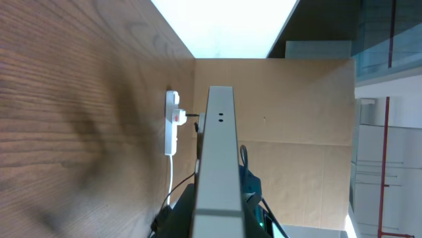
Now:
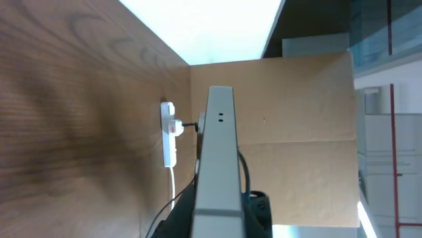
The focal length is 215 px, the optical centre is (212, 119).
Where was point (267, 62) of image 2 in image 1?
[272, 62]
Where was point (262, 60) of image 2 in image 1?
[267, 60]
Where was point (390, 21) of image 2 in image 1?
[393, 34]
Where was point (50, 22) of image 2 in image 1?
out of view
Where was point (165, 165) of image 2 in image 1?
[166, 153]
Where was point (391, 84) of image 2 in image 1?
[387, 97]
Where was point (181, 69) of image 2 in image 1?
[187, 60]
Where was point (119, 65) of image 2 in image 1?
[133, 47]
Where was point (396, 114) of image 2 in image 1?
[389, 126]
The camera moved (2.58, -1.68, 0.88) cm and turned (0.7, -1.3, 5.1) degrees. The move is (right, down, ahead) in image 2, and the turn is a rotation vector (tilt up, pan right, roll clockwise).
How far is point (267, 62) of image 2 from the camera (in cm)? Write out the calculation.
Same point in image 1: (272, 62)
Lens distortion: small
Corrected for the turn = (272, 62) rotated by (-0.7, 1.3, -5.1) degrees = (272, 59)
Shift in x = 272 − 267 = 5 px, too small to triangulate
Depth ≈ 102.6 cm
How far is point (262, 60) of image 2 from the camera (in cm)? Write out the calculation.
Same point in image 1: (267, 60)
Lens distortion: small
Corrected for the turn = (267, 60) rotated by (-0.7, 1.3, -5.1) degrees = (267, 58)
Shift in x = 267 − 262 = 5 px, too small to triangulate
Depth ≈ 103.0 cm
